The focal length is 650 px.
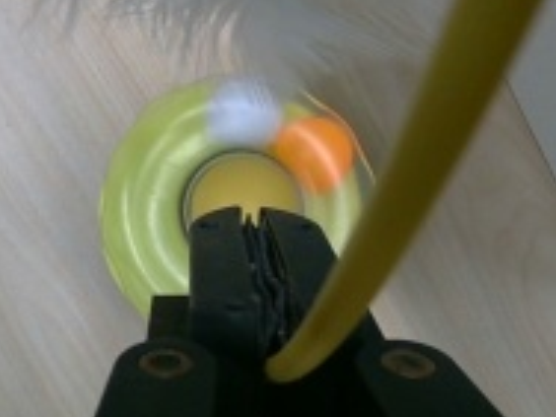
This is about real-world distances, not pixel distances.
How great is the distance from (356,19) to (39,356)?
189 mm

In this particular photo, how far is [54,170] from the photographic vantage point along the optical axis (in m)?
0.253

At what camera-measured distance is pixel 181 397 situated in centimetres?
6.7

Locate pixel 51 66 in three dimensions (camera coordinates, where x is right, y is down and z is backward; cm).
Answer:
(-9.1, -5.7, -24.9)

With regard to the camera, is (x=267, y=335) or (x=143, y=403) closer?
(x=143, y=403)

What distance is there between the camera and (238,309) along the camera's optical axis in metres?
0.083

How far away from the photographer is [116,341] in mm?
264

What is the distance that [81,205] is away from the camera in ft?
0.841

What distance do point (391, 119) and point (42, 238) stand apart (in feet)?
0.492

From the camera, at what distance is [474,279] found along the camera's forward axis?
0.278 meters

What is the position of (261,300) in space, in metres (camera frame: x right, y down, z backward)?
(-0.002, 0.013, -0.088)

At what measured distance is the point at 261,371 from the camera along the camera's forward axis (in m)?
0.084

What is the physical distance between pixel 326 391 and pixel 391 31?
207 mm

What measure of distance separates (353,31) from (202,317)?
0.658 feet

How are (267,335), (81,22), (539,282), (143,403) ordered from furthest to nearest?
(539,282) → (81,22) → (267,335) → (143,403)

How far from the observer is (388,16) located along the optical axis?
0.261 m

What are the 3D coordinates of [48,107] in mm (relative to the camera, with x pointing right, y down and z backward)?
(-92, -41, -250)

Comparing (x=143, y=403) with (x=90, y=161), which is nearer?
(x=143, y=403)

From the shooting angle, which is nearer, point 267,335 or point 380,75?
point 267,335

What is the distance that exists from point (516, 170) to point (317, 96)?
0.282 ft

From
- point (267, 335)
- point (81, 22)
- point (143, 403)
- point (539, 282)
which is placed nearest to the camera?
point (143, 403)

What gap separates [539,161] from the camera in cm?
27.5

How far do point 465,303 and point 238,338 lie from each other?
0.213 meters
